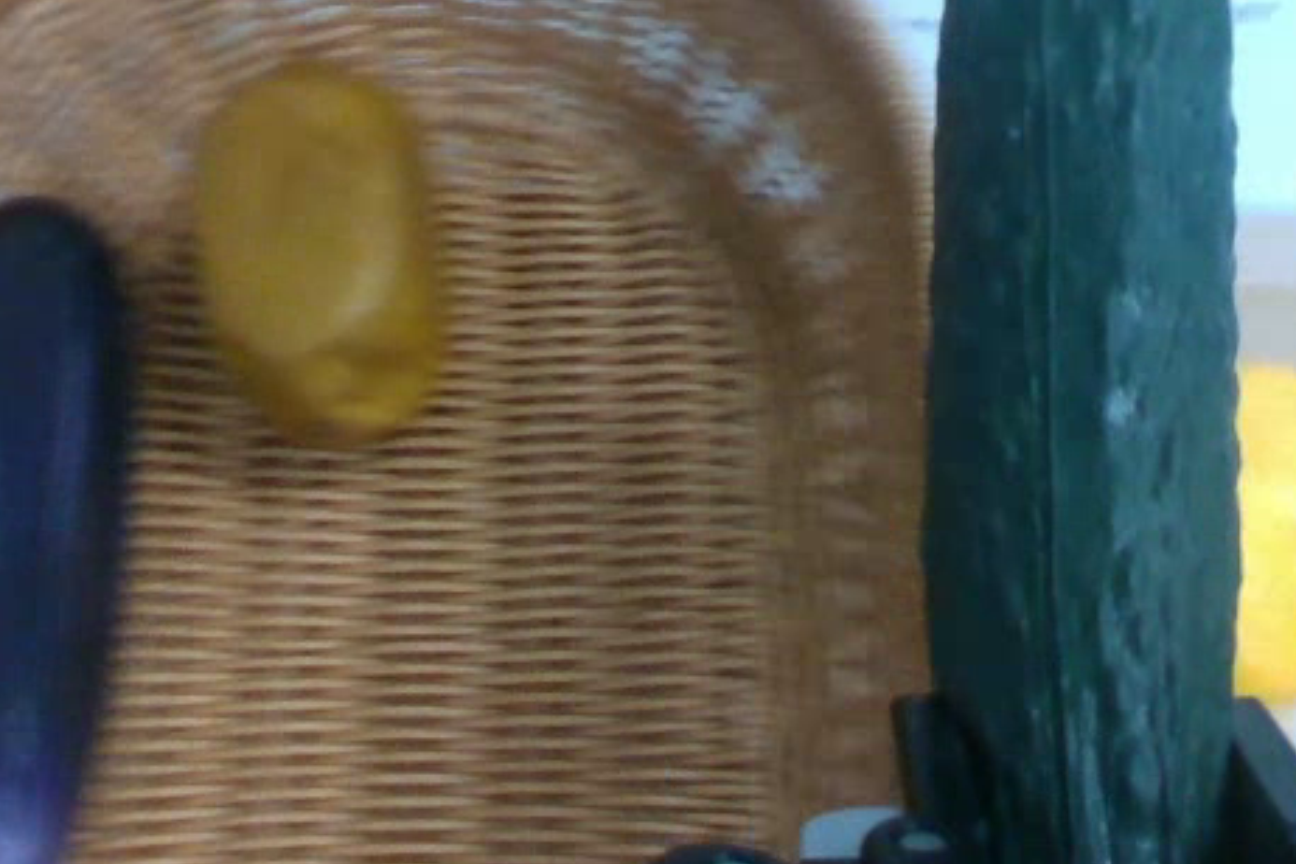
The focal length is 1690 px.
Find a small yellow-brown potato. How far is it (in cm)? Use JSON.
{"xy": [326, 248], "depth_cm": 36.4}
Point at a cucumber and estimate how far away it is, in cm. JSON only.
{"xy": [1081, 377], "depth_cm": 15.3}
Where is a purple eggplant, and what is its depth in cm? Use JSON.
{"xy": [15, 629], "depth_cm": 36.1}
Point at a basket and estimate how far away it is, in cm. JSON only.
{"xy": [607, 652], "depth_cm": 39.1}
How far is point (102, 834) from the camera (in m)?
0.38
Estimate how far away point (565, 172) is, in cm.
42.2
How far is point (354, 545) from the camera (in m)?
0.40
